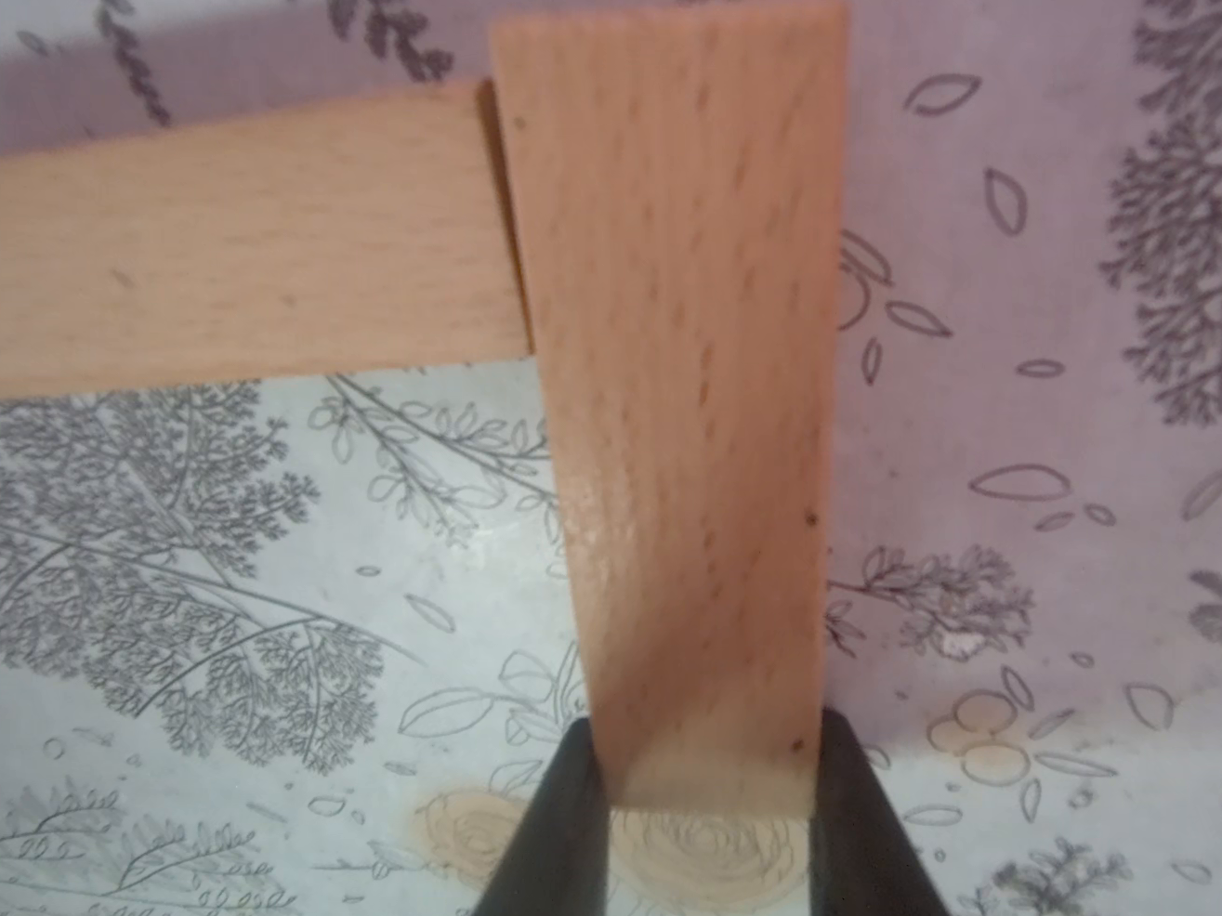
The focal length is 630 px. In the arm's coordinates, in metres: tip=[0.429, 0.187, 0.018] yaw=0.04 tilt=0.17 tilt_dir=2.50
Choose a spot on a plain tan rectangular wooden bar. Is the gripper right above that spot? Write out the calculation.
Plain tan rectangular wooden bar: at (680, 648)
Spot straight below the gripper: (708, 760)
Gap right in the image: about -0.003 m
Gap up in the image: about 0.028 m
Image right, in the arm's axes = (cos(yaw), sin(yaw)) = (cos(0.04), sin(0.04)) = (0.999, 0.040)
Image up, in the arm's axes = (-sin(yaw), cos(yaw)) = (-0.040, 0.999)
Move = gap right * image right + gap up * image up = -0.003 * (0.999, 0.040) + 0.028 * (-0.040, 0.999) = (-0.004, 0.028) m
Target = tip + move = (0.429, 0.187) + (-0.004, 0.028) = (0.425, 0.215) m
Distance to move = sqrt((-0.004)^2 + 0.028^2) = 0.028 m
Lined up (within 0.02 m)? 0.028 >= 0.02, so no
